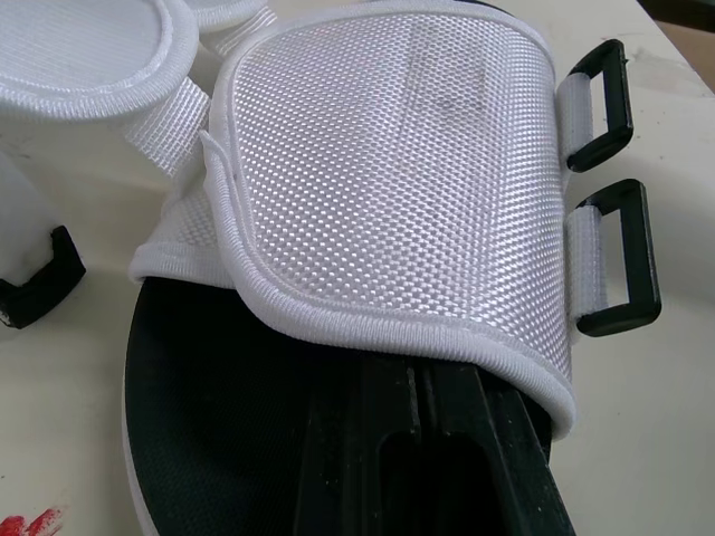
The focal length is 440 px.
In this image, the depth of the spot at pixel (x=420, y=50) is roughly 98 millimeters.
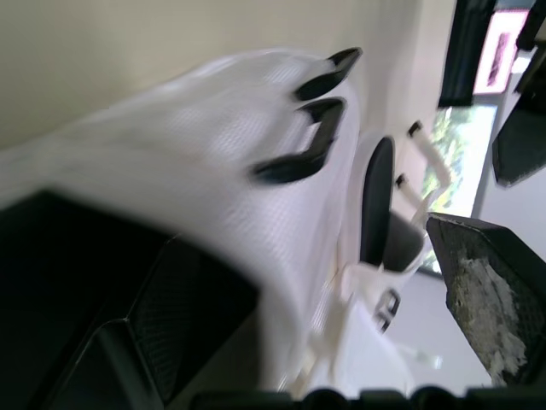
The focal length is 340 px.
In this image, the depth of the spot at pixel (x=456, y=293) is roughly 84 millimeters.
